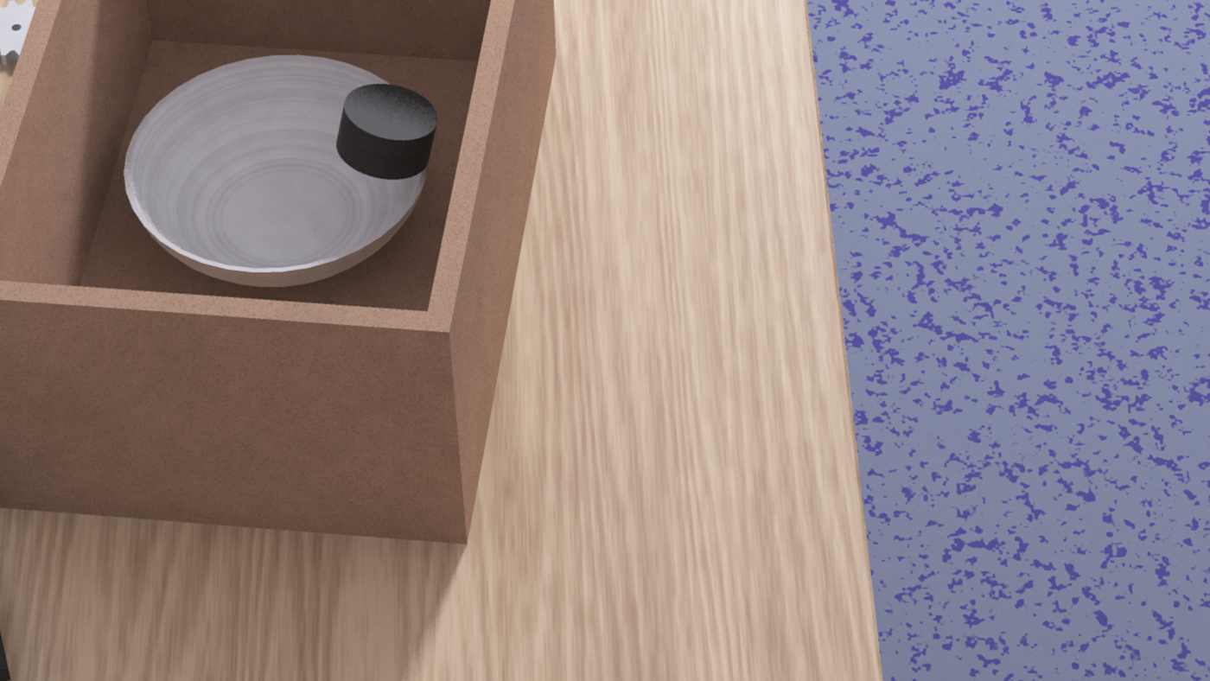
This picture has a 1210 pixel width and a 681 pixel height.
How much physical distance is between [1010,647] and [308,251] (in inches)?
34.41

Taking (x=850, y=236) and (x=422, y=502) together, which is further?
(x=850, y=236)

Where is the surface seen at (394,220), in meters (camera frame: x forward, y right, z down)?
(1.911, -0.118, -0.067)

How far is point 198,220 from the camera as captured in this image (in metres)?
1.974

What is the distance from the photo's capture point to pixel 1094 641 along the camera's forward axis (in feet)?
8.631

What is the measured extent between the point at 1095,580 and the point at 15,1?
101.3 centimetres

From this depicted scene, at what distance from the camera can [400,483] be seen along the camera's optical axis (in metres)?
1.791

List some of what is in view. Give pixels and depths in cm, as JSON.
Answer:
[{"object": "bowl", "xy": [262, 175], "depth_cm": 200.1}]

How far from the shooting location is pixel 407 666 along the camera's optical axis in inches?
69.71

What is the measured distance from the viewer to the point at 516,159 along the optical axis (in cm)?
191.6

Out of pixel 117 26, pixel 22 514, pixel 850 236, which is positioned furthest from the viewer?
pixel 850 236

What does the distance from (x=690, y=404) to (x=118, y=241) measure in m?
0.353

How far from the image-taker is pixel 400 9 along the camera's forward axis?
2043 millimetres

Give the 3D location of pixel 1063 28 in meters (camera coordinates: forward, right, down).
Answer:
(3.088, 0.415, -0.282)

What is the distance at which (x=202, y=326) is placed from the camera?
67.52 inches

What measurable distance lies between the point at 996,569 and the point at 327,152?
87.1cm

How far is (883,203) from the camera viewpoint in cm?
294.7

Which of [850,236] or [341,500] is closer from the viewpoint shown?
[341,500]
